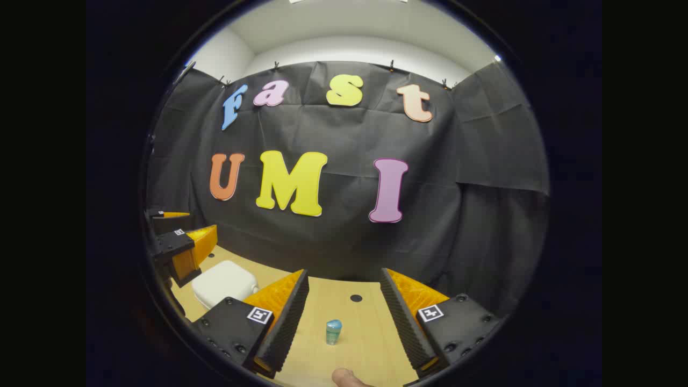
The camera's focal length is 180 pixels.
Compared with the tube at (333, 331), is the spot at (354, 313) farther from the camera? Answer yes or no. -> Yes
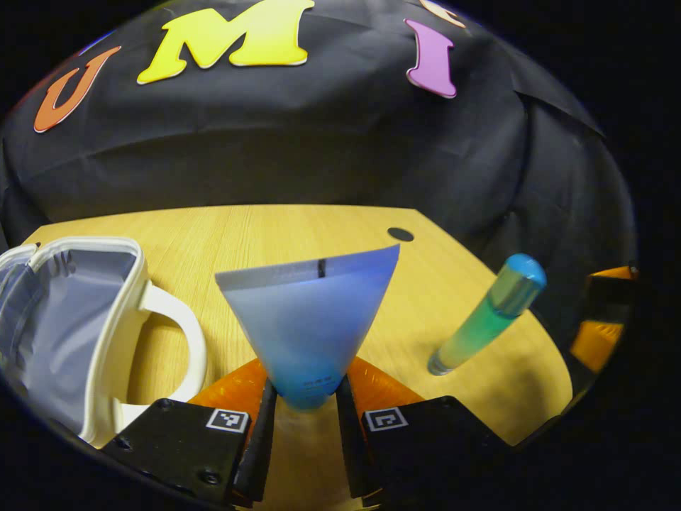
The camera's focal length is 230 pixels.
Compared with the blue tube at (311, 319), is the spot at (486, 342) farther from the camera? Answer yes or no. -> Yes
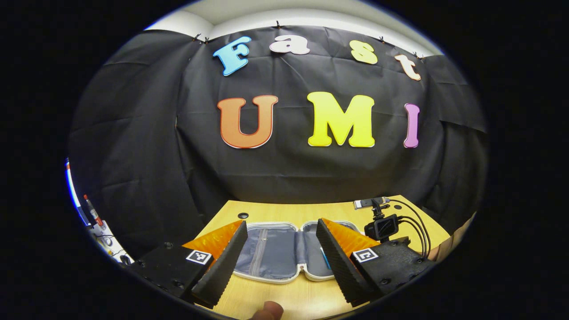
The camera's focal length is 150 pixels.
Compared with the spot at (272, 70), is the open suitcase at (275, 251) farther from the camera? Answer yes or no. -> No
